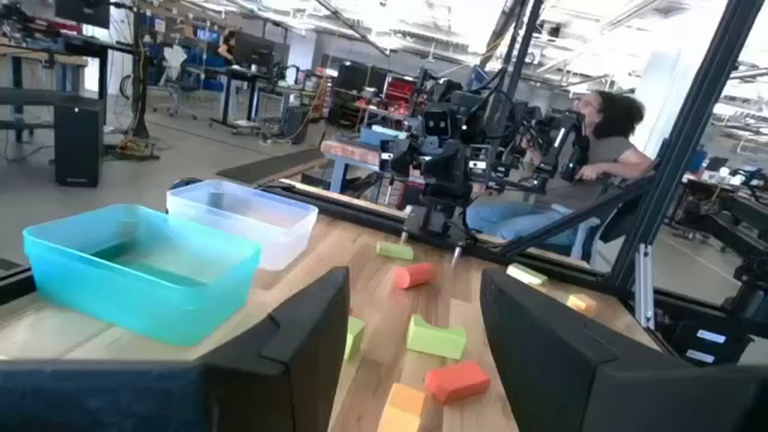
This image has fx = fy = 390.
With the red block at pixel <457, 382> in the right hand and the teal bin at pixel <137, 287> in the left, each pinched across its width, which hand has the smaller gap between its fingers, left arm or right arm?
Right arm
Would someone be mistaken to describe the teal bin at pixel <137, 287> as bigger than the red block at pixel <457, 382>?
No
